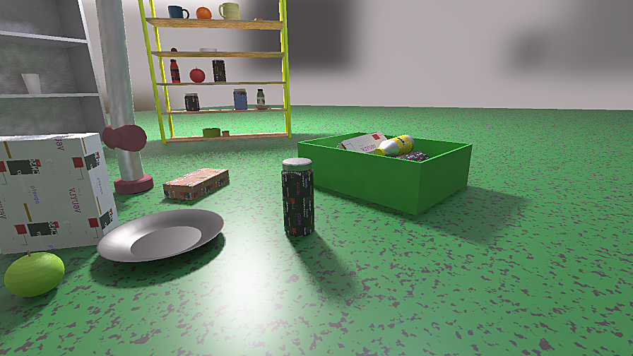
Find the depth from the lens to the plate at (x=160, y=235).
Depth: 57.1 cm.
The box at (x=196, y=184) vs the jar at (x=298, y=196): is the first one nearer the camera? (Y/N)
N
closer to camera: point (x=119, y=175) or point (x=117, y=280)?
Point (x=117, y=280) is closer to the camera.
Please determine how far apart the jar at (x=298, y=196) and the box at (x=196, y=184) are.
I get 37.3 cm.
